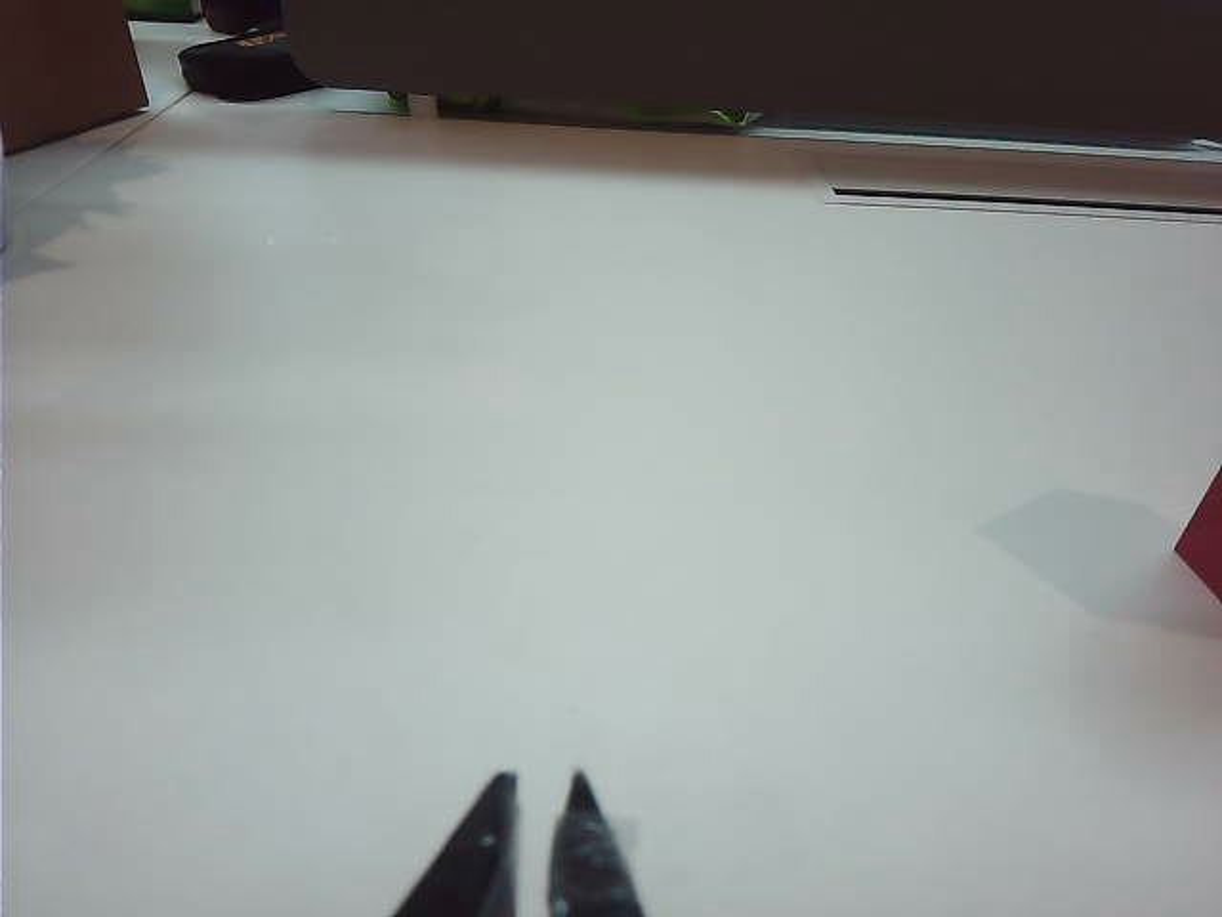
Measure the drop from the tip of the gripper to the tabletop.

roughly 12.6 cm

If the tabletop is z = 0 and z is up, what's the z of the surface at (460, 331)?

roughly 0.0 cm

